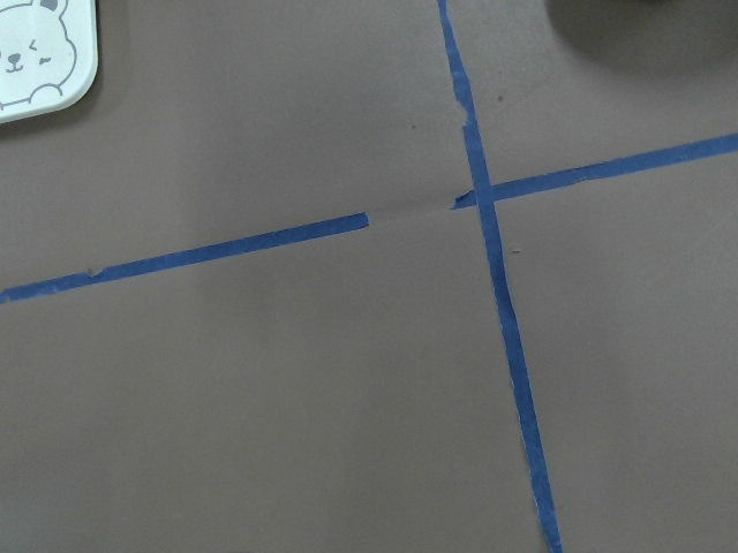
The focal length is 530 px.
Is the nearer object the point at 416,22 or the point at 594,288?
the point at 594,288

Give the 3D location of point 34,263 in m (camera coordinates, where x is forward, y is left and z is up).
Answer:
(0.373, 0.236, 0.008)

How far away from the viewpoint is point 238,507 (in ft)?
1.082

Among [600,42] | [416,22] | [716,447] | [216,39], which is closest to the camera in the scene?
[716,447]

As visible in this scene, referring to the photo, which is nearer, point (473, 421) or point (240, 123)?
point (473, 421)

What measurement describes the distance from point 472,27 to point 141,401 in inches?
12.65

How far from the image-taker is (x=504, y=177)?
12.69 inches

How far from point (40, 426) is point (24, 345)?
0.057 m

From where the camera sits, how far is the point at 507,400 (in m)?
0.309

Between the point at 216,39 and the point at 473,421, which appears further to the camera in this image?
the point at 216,39

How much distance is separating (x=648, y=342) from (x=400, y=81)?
216 millimetres

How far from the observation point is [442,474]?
1.019ft

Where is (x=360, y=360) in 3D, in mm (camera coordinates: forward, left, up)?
(326, 6, -52)

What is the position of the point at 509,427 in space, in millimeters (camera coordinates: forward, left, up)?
(307, -80, -88)

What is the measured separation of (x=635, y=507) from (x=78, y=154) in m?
0.419

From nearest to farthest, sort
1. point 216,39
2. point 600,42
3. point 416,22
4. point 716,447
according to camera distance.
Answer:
point 716,447 < point 600,42 < point 416,22 < point 216,39

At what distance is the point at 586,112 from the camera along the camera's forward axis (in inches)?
12.53

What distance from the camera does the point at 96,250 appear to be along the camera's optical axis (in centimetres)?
36.6

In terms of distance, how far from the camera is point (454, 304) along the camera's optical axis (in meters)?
0.320

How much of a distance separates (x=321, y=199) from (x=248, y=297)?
0.257ft

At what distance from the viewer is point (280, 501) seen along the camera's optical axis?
32.6cm

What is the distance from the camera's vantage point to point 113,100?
1.234 ft

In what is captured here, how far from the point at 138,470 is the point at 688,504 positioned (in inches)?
12.85
